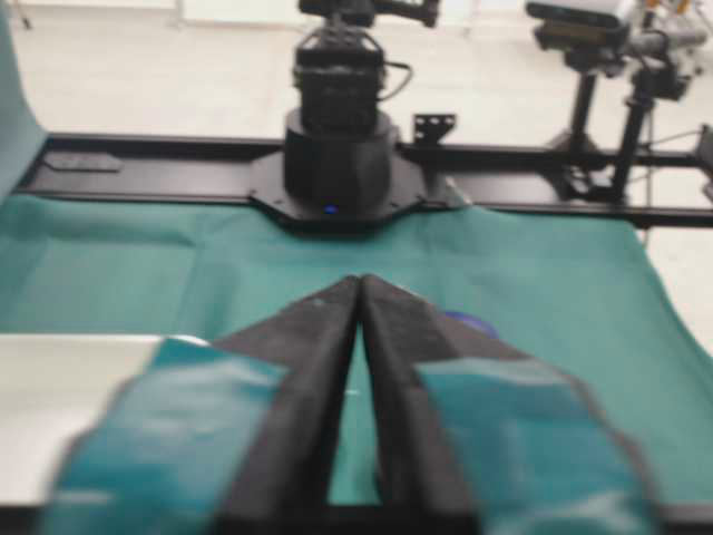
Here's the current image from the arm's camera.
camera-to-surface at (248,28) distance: 396.8cm
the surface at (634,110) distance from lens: 82.0cm
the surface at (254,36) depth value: 383.8cm
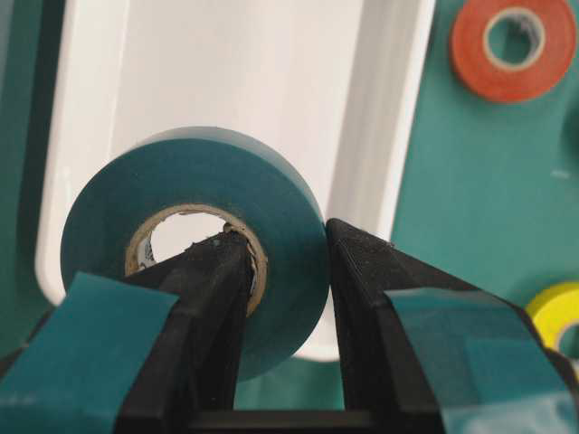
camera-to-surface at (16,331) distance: 41.6cm
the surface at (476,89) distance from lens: 35.9cm
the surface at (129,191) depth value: 14.5cm
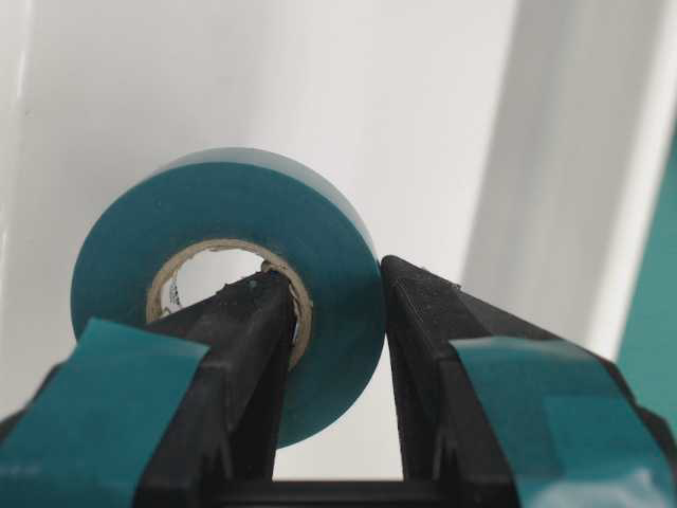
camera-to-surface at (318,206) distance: 14.1cm
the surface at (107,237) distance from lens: 14.4cm
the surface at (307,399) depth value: 15.7cm
